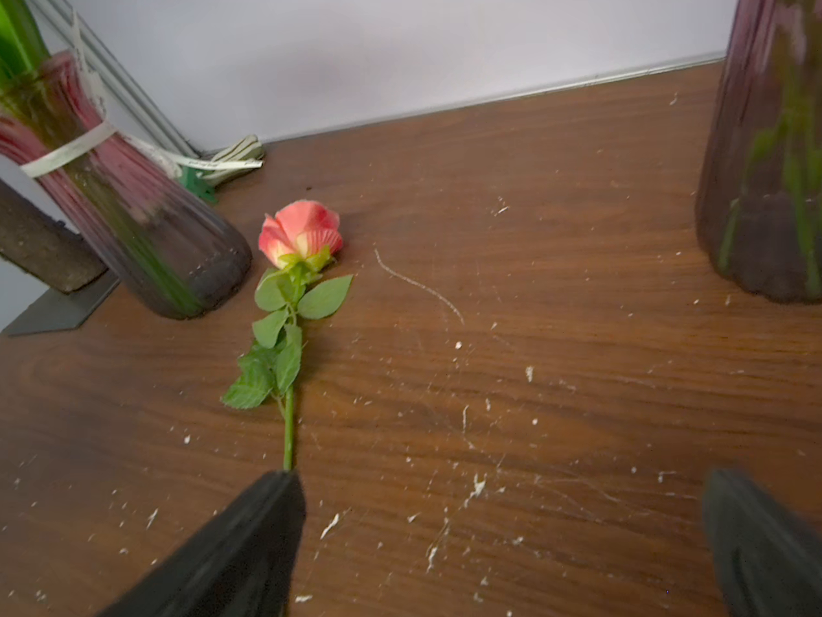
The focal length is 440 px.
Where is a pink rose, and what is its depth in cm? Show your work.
Pixel: (302, 231)
Endpoints: (258, 242), (338, 221)
Size in the image = √((338 - 258)² + (242 - 221)²) = 83 px
Real size ≈ 7.5 cm
Depth = focal length × real size / size in the image = 440 × 7.5 / 83 = 39.8 cm
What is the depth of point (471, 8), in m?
0.503
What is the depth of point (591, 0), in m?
0.463
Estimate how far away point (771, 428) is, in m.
0.213
